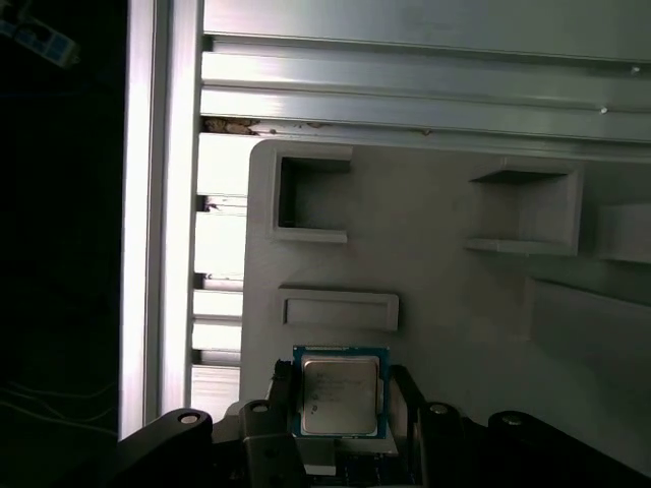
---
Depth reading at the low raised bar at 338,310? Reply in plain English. Roughly 192 millimeters.
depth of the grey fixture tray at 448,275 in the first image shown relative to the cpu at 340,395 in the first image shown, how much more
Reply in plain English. That's about 45 millimeters.
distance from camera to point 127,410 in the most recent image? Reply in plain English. I'd say 210 millimeters.
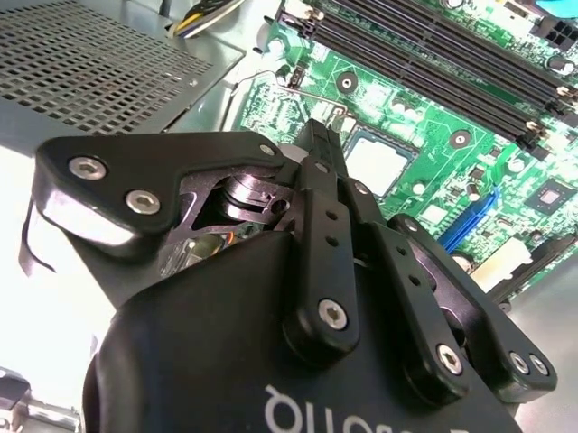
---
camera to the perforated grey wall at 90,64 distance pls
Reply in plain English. It's about 130 millimeters away.
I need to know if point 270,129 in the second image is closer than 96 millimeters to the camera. No.
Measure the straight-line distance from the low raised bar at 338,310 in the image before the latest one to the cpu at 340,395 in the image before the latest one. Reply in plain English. Around 46 millimeters, point to point.
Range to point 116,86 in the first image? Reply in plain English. I'd estimate 1008 millimeters.
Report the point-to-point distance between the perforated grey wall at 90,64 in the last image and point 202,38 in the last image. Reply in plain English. Best guess: 84 millimeters.
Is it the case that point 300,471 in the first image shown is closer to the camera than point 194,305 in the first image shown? Yes.
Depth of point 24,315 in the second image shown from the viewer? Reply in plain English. 121 millimeters or so.
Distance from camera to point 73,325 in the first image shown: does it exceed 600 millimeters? Yes.
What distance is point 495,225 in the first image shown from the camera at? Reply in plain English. Roughly 198 millimeters.
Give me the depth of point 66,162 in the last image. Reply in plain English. Somewhere near 73 millimeters.
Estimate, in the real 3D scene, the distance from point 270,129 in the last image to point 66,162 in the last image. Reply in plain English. Around 159 millimeters, point to point.
